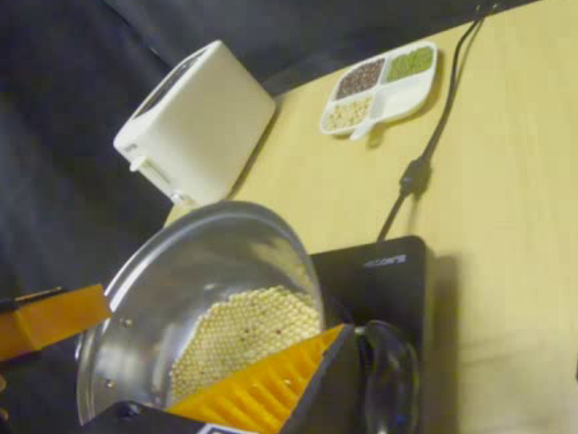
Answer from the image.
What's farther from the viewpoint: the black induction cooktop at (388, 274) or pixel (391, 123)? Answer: In terms of distance to the camera, between the black induction cooktop at (388, 274) and pixel (391, 123) the larger belongs to pixel (391, 123).
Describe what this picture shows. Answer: A gripper with orange fingers is near a metal pot holding pale round beads or beans, with a black cooktop, a white toaster and a divided white dish of seeds or beans on a light wooden table.
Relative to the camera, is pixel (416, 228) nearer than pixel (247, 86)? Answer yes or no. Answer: Yes
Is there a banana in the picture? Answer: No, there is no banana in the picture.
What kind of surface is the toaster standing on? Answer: It is standing on a light, wood-coloured tabletop.
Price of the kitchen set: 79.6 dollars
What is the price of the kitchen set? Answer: 79.6 dollars
